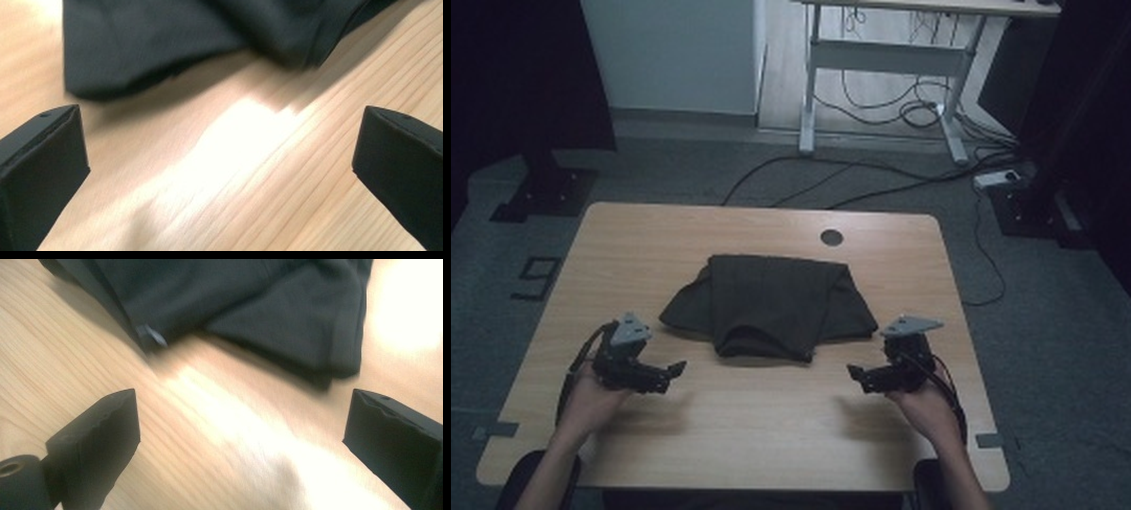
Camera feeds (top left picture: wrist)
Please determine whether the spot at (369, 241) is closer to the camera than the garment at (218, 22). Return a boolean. True
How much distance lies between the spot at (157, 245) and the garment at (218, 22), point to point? 0.136 metres.
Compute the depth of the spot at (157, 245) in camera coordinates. 0.129 metres.
